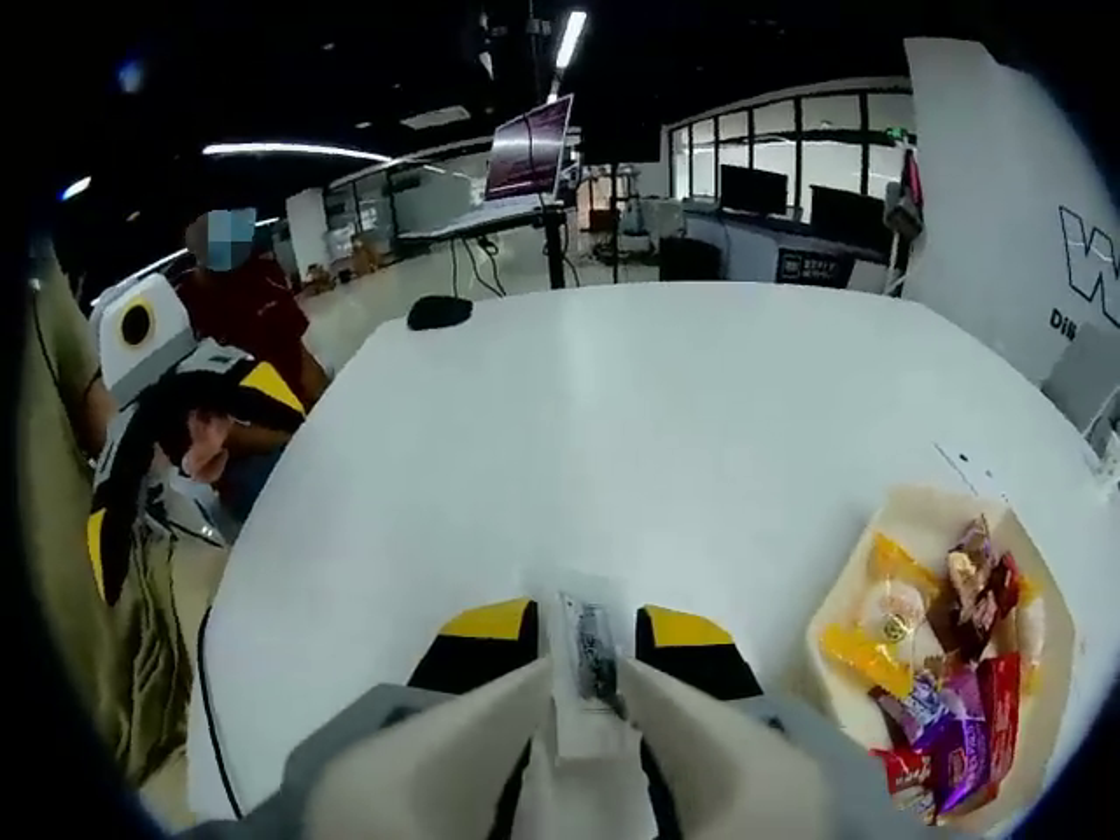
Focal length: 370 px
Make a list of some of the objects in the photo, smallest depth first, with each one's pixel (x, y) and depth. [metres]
black computer mouse: [429, 312]; 0.448 m
large monitor: [525, 151]; 0.613 m
large monitor: [625, 135]; 1.786 m
black computer monitor: [755, 191]; 1.995 m
black office chair: [681, 258]; 2.240 m

